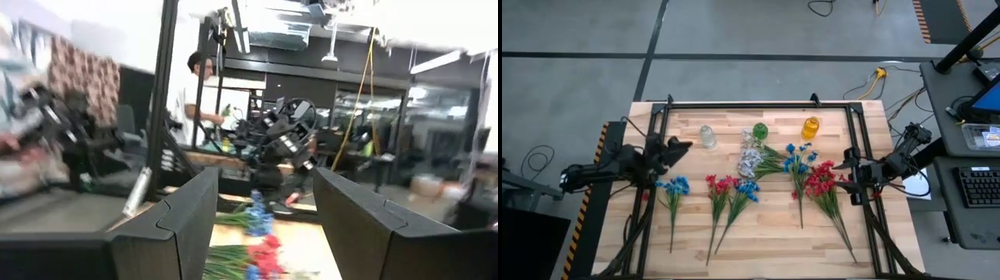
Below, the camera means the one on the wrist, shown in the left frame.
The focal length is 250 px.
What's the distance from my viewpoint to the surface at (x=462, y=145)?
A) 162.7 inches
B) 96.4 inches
A)
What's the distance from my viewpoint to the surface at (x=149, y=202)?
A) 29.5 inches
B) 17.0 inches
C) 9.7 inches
A)
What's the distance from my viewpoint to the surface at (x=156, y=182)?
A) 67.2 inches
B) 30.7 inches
B)
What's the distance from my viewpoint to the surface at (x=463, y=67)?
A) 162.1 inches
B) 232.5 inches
A)
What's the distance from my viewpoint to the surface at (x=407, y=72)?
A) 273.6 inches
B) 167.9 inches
B)
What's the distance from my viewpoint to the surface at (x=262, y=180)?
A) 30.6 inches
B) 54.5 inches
A)
